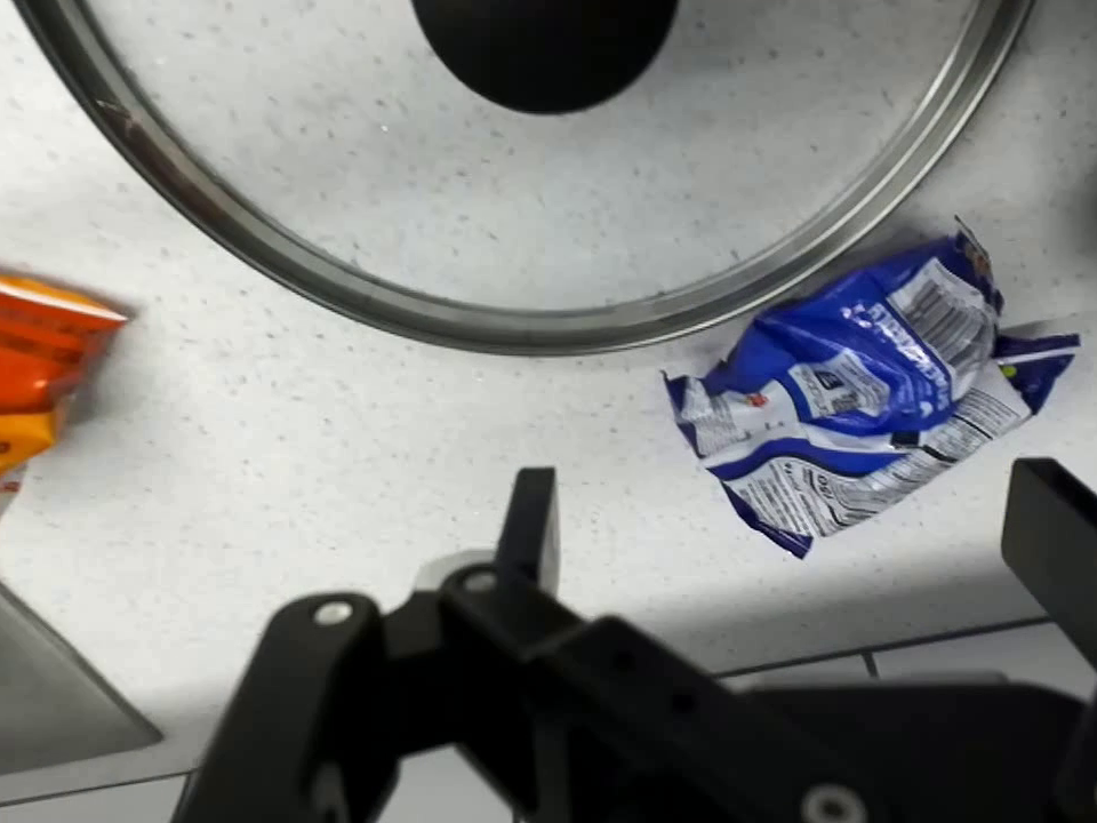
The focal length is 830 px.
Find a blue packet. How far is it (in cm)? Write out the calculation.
Position in the image: (858, 401)
Endpoints: (820, 290), (937, 475)
Apparent size = √((937 - 820)² + (475 - 290)²) = 219 px
Physical size ≈ 8.3 cm
Distance from the camera = focal length · physical size / apparent size = 830 · 8.3 / 219 = 31.5 cm
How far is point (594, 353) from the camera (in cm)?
30.5
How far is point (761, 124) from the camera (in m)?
0.269
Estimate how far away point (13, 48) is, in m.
0.238
